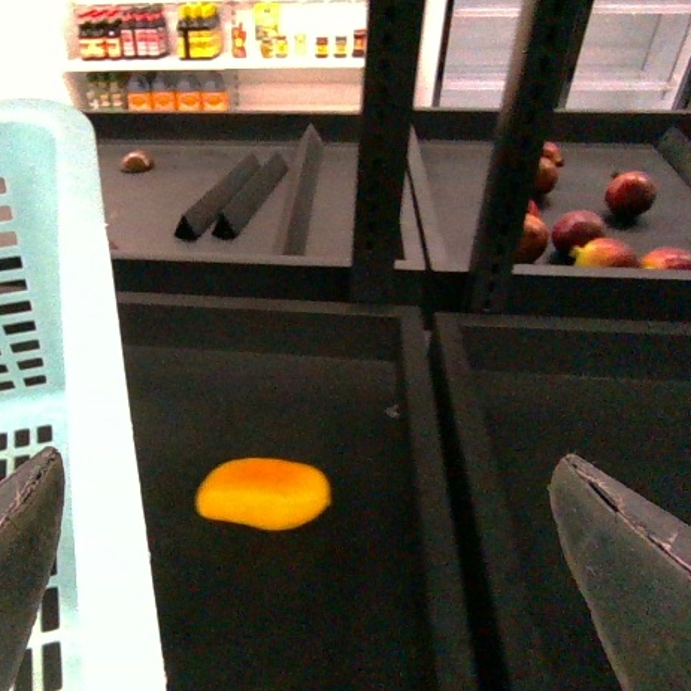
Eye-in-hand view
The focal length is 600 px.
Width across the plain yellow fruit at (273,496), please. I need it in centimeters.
Approximately 6.4 cm.
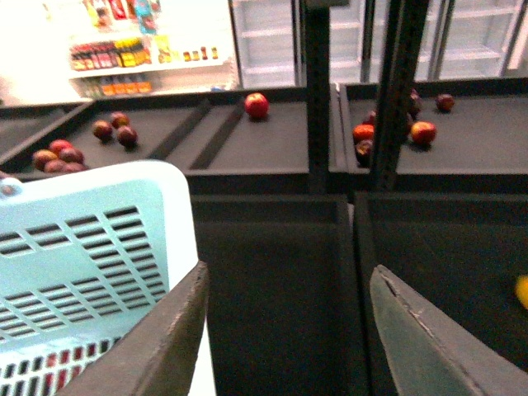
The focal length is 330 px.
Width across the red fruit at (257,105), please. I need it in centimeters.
Approximately 9.8 cm.
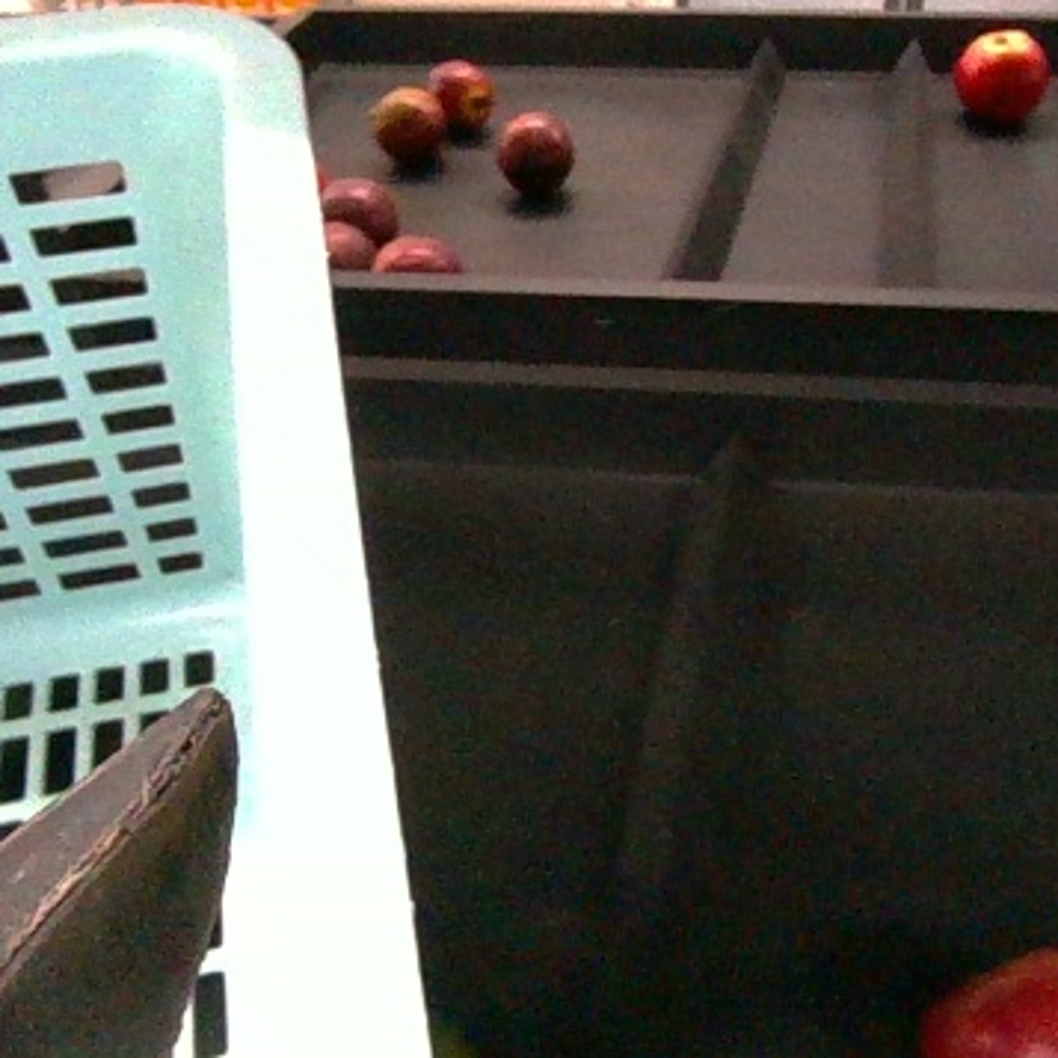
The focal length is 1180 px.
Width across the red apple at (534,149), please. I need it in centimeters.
Approximately 6.8 cm.
